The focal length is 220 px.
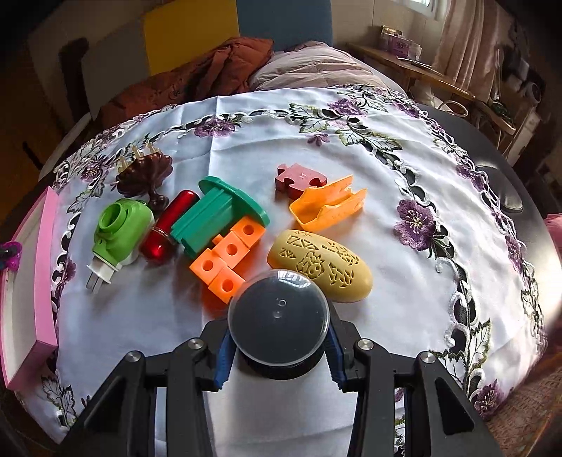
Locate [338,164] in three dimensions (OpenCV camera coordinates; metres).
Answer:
(0.065, -0.090, 0.220)

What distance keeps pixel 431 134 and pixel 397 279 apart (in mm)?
304

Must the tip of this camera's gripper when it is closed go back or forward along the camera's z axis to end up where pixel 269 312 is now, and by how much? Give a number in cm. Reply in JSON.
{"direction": "back", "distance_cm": 3.9}

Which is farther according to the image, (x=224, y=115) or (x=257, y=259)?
(x=224, y=115)

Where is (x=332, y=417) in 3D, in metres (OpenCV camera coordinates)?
(0.034, 0.111, 0.105)

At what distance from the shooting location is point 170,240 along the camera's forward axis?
15.6 cm

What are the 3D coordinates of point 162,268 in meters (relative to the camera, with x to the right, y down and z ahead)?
(-0.098, 0.019, 0.161)

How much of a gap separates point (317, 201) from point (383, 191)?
3.19 inches

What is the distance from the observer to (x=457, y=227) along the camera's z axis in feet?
0.582

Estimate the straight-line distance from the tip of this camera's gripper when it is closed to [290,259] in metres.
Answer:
0.030

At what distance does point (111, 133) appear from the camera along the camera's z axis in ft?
0.945

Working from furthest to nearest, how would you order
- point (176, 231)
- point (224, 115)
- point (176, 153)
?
point (224, 115)
point (176, 153)
point (176, 231)

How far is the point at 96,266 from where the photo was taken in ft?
0.435

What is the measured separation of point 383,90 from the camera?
358mm

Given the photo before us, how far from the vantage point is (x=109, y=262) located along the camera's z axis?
0.137 metres

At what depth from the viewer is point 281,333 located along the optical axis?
86mm

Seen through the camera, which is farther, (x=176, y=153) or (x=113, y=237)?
(x=176, y=153)

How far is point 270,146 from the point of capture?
235mm

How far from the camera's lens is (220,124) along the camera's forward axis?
0.266 meters

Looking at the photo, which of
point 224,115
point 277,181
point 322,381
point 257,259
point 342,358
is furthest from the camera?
point 224,115

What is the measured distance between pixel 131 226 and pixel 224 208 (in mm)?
83

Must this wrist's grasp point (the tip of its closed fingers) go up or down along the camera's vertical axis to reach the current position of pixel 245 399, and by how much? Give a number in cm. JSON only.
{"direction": "down", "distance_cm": 6.3}

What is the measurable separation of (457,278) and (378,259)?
0.088 metres

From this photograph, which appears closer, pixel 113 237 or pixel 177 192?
pixel 113 237

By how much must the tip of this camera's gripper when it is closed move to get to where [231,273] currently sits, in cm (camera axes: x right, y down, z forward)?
(-3.2, -1.9, 0.8)

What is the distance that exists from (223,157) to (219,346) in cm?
21.0

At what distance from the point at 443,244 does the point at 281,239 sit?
161 mm
